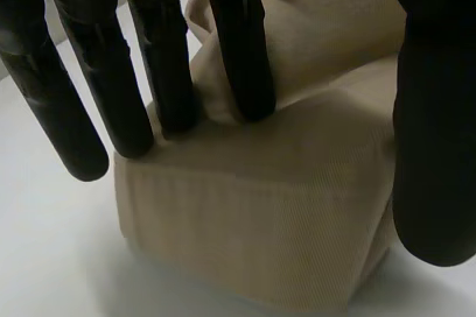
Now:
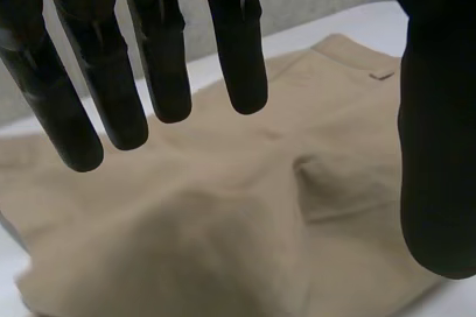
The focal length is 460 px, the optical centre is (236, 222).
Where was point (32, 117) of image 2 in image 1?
hidden
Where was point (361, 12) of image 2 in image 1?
out of view
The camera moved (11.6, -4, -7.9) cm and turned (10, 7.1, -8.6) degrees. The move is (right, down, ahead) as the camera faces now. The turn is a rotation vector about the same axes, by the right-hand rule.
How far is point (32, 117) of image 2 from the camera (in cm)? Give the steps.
Match in image 1: hidden, so can't triangulate
Estimated depth ~ 73.2 cm
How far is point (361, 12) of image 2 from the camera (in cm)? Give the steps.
Match in image 1: out of view, so can't triangulate
Estimated depth ~ 94.6 cm
